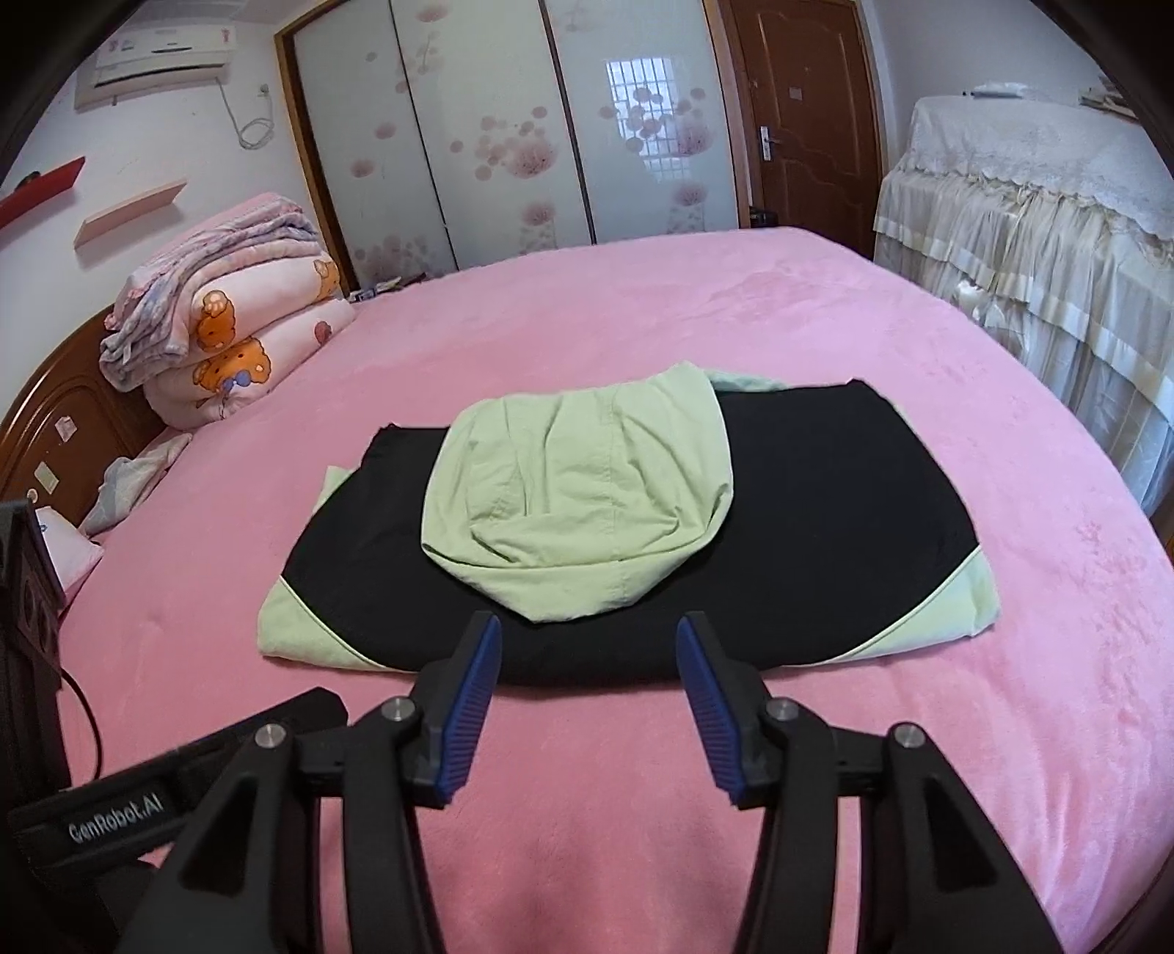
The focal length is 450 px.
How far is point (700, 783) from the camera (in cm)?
18.3
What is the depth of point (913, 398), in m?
0.388
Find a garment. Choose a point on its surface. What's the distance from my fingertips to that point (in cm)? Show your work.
Where the fingertips would meet: at (593, 627), depth ≈ 12.9 cm
Garment: at (560, 505), depth ≈ 33.7 cm
Forward = object depth − fingertip depth = 33.7 − 12.9 = 20.8 cm
Right of the fingertips ≈ -2.3 cm
Down from the fingertips ≈ -3.6 cm
Straight-line distance = √(forward² + right² + down²) = √(20.8² + (-2.3)² + (-3.6)²) = 21.2 cm
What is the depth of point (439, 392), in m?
0.608
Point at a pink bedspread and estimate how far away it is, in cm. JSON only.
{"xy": [588, 833], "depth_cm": 17.3}
